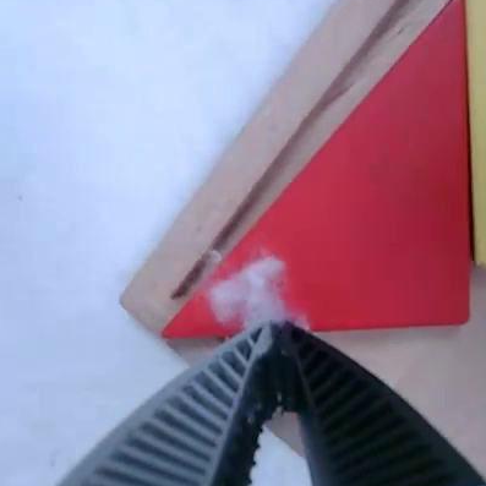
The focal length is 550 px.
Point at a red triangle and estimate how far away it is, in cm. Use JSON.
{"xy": [366, 231], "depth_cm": 12.5}
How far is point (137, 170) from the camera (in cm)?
13.8
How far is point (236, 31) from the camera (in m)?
0.130
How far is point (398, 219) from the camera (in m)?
0.124
